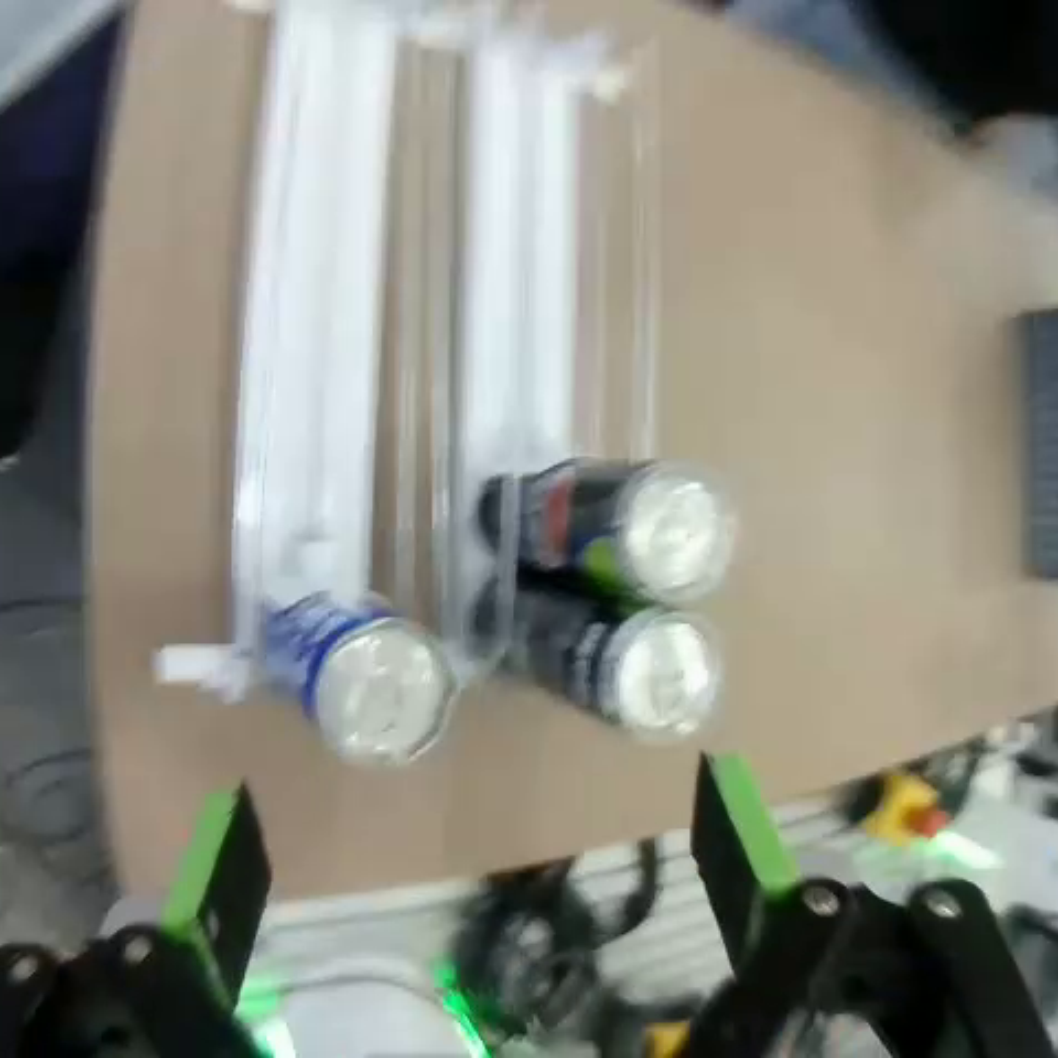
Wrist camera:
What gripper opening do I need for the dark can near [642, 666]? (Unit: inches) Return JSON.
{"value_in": 1.8}
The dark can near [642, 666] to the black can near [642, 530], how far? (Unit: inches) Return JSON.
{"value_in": 2.1}
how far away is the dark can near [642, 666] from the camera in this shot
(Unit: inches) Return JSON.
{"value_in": 12.0}
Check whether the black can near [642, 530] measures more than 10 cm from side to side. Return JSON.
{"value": false}
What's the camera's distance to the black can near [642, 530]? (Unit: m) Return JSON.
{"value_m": 0.299}
